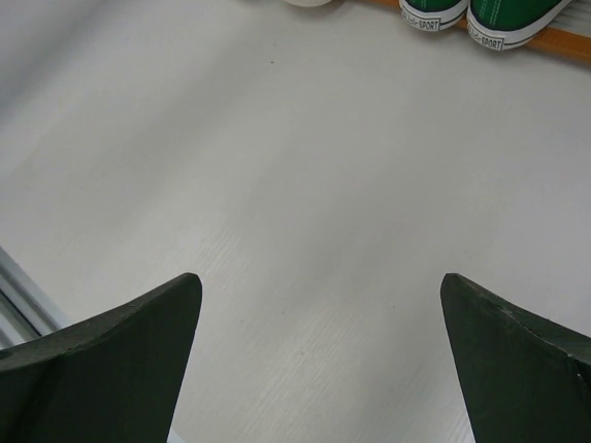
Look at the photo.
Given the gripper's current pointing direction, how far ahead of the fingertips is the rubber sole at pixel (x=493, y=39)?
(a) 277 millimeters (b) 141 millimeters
(a)
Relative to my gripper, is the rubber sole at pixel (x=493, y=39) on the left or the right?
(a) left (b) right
(b)
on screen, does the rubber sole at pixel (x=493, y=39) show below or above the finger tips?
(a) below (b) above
(b)
